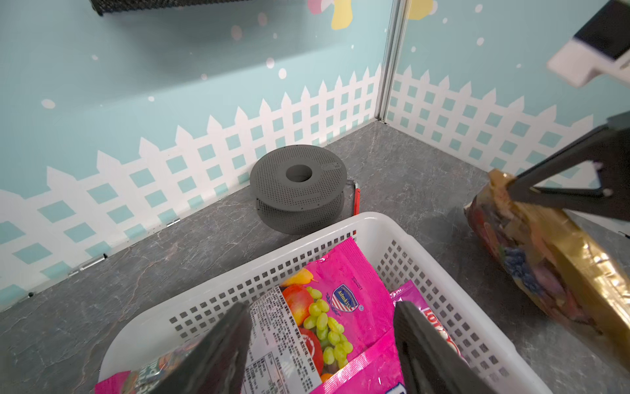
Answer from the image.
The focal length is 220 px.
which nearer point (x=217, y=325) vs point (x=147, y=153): point (x=217, y=325)
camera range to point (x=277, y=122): 559 millimeters
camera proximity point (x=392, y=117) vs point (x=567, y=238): point (x=567, y=238)
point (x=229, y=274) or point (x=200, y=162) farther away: point (x=200, y=162)
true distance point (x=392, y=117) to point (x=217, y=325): 847 millimeters
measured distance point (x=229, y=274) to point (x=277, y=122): 393 millimeters
